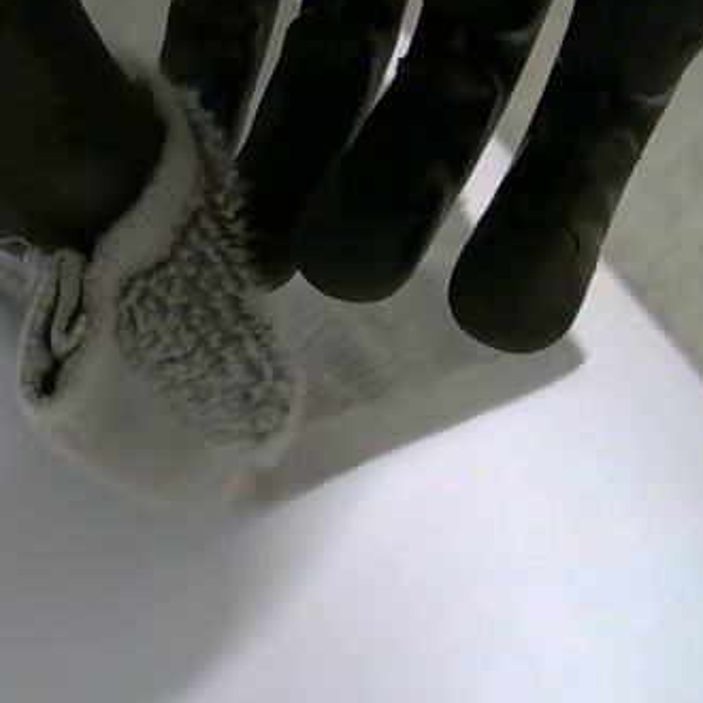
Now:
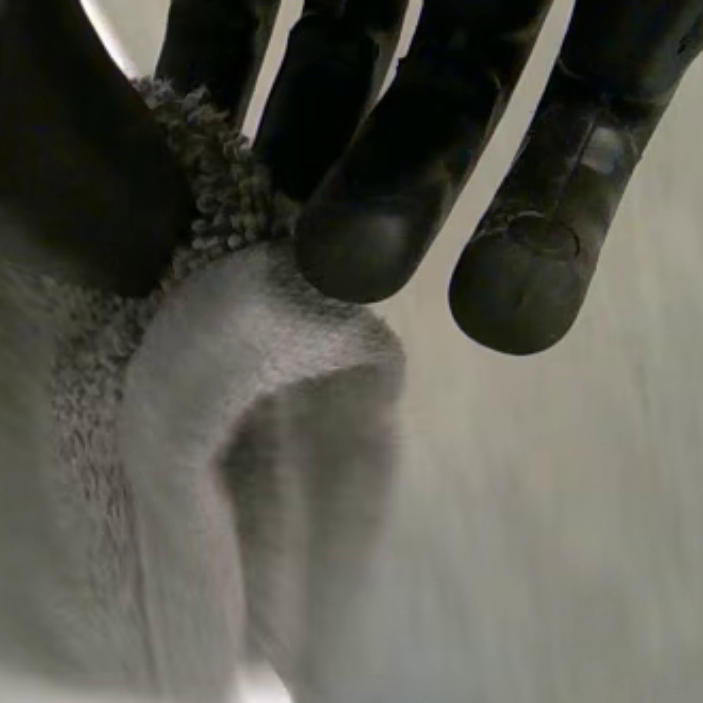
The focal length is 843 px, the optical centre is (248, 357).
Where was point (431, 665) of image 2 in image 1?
out of view
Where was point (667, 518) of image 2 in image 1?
out of view
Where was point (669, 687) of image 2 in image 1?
out of view
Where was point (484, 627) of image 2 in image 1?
out of view
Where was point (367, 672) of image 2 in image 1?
out of view
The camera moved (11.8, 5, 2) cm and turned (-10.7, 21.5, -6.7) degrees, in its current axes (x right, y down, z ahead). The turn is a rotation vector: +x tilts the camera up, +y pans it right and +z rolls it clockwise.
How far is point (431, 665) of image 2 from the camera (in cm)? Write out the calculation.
Match in image 1: out of view, so can't triangulate
Depth: about 67.8 cm
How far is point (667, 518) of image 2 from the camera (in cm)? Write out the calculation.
Match in image 1: out of view, so can't triangulate
Depth: about 57.8 cm
